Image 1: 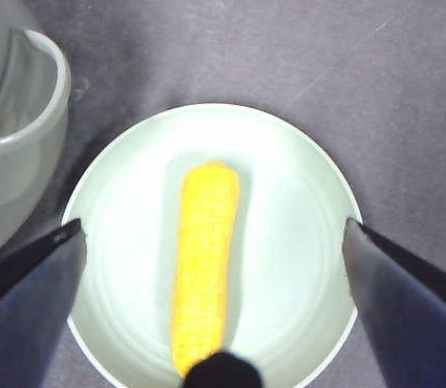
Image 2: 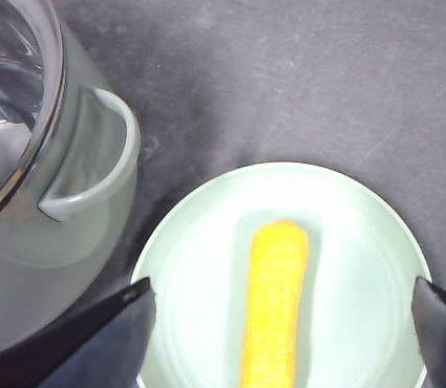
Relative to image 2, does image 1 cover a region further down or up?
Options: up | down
down

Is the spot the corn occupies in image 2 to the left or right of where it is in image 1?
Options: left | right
right

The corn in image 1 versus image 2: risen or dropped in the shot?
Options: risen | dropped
risen

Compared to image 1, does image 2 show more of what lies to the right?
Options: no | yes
no

